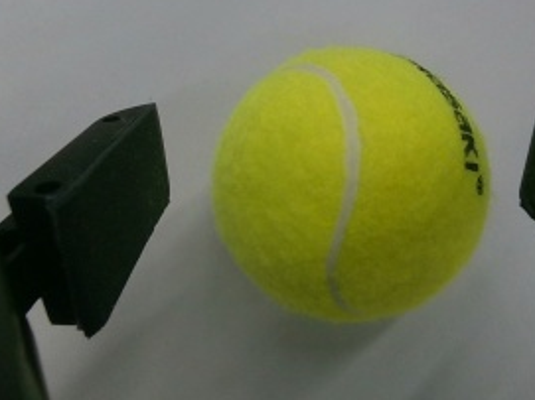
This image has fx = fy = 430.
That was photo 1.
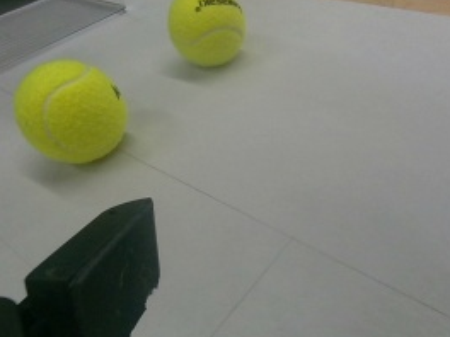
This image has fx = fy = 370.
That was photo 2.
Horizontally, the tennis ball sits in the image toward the left.
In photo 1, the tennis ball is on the right.
